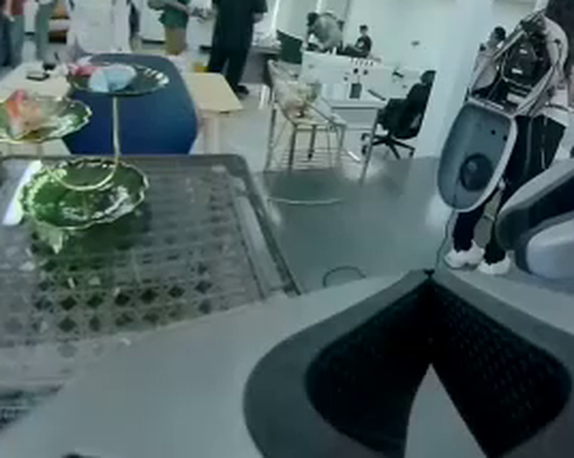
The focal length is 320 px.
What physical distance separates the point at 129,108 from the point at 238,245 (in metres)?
0.68

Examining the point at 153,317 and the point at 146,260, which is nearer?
the point at 153,317

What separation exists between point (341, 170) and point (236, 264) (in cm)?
189.0

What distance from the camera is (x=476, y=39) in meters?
2.02

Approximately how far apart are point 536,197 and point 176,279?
543 mm

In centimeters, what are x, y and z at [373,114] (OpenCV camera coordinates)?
(60.4, -82.6, 223.9)

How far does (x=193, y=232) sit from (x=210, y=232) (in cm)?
3.2

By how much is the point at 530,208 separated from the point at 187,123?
1.10 metres

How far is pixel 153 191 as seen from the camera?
76.5 cm

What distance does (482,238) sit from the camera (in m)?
1.77

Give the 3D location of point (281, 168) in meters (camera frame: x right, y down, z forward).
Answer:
(-0.047, -0.419, 2.349)

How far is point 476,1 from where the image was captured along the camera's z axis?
5.897ft

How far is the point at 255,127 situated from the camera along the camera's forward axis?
337.2 centimetres

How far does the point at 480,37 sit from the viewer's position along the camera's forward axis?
79.28 inches

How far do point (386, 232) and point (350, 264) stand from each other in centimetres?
36.1

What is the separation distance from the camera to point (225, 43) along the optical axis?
320.2 centimetres

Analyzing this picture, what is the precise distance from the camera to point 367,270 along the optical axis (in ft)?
5.17

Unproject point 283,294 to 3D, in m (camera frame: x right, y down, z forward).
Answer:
(-0.007, 0.105, 0.569)

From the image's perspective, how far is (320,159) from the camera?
2.51 metres
